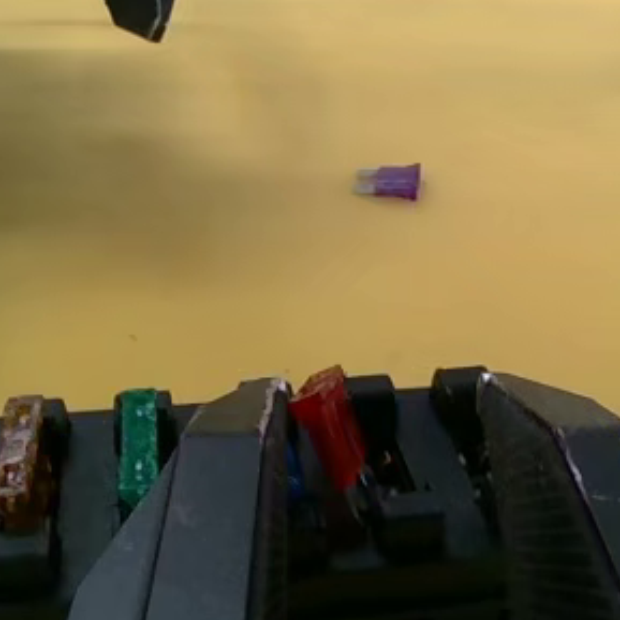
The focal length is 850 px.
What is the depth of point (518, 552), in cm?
9.0
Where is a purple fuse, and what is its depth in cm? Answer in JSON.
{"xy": [389, 181], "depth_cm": 23.1}
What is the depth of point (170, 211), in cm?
21.6
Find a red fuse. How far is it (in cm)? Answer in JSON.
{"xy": [329, 432], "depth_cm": 10.7}
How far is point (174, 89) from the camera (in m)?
0.29
